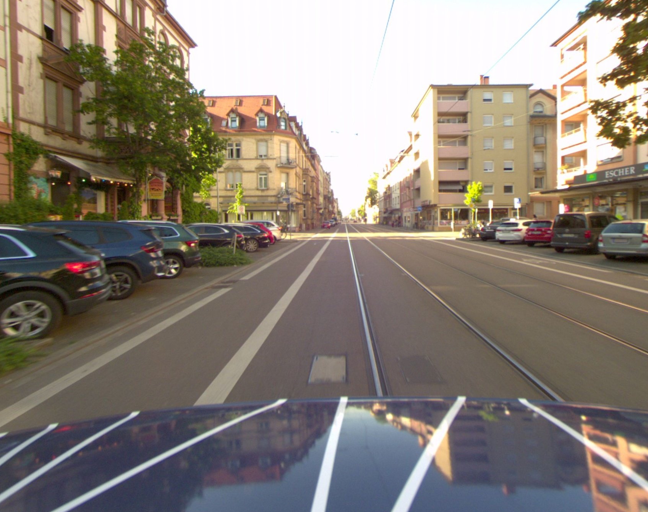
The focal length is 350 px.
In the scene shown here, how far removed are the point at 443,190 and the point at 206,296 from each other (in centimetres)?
3898

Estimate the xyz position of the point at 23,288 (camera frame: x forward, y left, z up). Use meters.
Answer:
(4.84, 3.88, -0.40)

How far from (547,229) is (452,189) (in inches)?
1045

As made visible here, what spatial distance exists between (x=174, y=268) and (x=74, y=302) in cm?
547

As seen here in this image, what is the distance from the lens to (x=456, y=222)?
41.6m

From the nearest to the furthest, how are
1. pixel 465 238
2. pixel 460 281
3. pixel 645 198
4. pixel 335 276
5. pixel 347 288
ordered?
pixel 347 288 → pixel 460 281 → pixel 335 276 → pixel 645 198 → pixel 465 238

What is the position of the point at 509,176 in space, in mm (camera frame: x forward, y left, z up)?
(39830, -22429, 9512)

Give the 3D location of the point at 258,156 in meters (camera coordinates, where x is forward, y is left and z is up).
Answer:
(42.39, 7.88, 12.22)

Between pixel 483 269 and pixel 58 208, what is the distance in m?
17.7

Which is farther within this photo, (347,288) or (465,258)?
(465,258)

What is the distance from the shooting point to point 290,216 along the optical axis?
159 ft

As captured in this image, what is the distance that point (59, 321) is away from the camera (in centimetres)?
528

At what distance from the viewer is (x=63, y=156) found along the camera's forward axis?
15.7 m

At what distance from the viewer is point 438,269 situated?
11.1 metres

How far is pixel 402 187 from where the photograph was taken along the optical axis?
69.9 m

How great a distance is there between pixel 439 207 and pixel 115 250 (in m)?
39.2

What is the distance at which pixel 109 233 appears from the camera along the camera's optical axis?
747 cm

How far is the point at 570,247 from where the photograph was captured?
14.1 meters

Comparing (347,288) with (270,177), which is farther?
(270,177)

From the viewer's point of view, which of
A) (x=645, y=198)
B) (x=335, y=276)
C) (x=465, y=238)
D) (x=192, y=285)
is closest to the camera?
(x=192, y=285)

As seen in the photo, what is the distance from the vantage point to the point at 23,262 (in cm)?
488

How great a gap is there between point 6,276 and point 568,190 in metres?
27.9

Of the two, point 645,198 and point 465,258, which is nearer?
point 465,258
